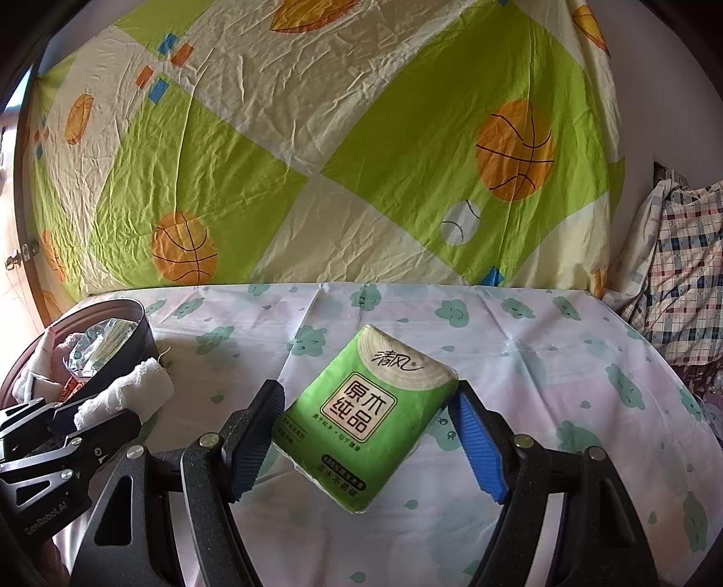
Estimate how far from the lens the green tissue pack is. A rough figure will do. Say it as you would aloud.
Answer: nine centimetres
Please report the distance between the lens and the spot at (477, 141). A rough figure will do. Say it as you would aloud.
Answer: thirty-two centimetres
